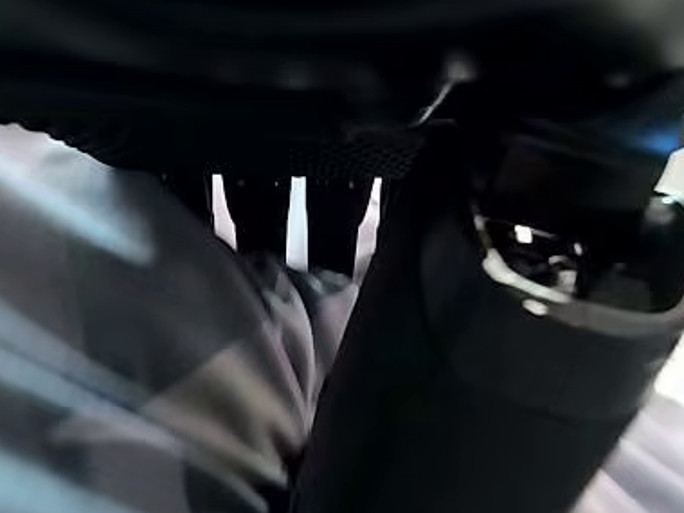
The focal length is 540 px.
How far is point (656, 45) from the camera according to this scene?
0.06 metres

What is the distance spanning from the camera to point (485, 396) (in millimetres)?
71

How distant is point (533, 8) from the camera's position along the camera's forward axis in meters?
0.06

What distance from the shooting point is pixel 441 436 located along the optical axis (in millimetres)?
76

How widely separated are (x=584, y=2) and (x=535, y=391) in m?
0.04

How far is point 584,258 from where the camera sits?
0.258 ft

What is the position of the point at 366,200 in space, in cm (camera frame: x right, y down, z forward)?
(0.5, -1.3, 13.0)

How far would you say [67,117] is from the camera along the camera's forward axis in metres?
0.07

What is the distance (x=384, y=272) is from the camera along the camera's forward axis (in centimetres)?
8.3

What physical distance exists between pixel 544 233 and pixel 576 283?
0.01 m

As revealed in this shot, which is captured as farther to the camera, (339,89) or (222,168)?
(222,168)

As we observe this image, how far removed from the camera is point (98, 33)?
5.6cm

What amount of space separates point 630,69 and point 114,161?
0.09 metres

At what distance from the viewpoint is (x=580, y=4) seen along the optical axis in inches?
2.19

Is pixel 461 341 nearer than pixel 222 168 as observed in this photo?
Yes

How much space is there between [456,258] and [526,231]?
0.02m

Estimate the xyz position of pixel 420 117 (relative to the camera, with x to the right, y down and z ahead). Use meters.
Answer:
(0.010, -0.018, 0.074)

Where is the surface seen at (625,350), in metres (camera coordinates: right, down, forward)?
(0.033, 0.011, 0.066)

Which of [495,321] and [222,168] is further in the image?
[222,168]

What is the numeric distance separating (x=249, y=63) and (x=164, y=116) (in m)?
0.02

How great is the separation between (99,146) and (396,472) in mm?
68
